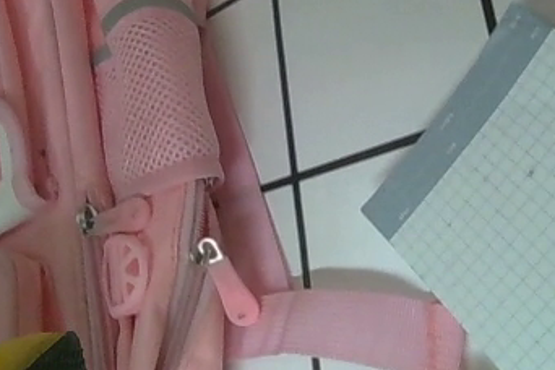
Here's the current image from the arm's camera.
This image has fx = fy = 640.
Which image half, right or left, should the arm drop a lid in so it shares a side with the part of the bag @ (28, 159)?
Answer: left
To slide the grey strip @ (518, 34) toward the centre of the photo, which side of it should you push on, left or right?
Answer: right
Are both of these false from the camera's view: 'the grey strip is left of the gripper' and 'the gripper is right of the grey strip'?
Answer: yes
